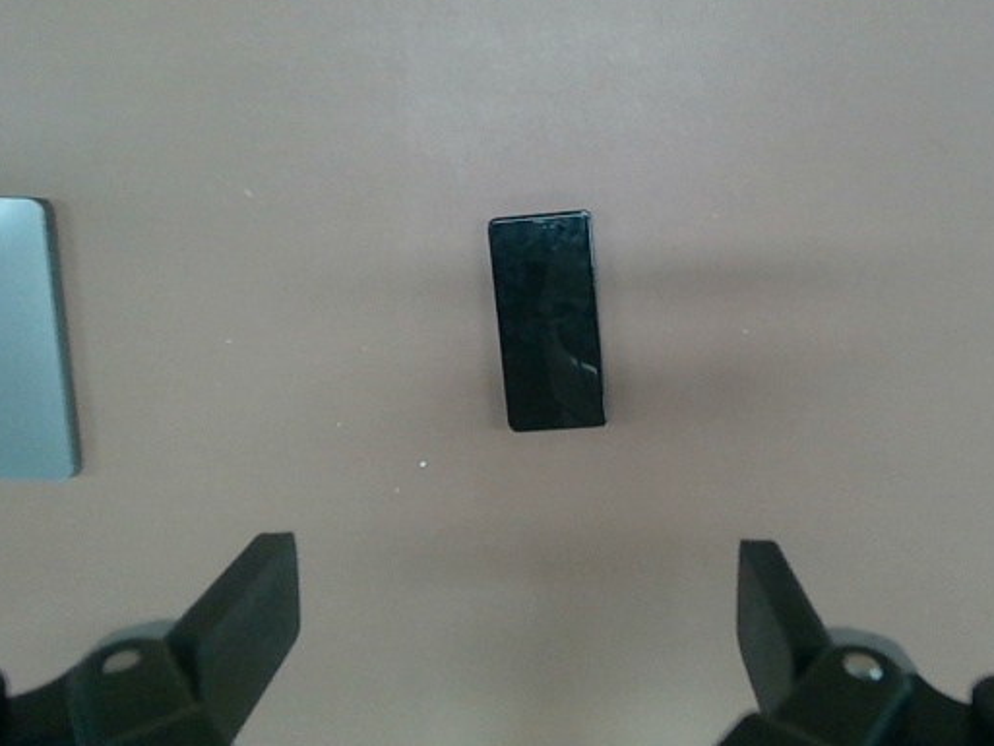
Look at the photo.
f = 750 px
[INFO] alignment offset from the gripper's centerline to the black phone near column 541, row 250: Left: 1 cm and up: 4 cm.
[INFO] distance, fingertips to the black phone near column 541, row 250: 37 cm.
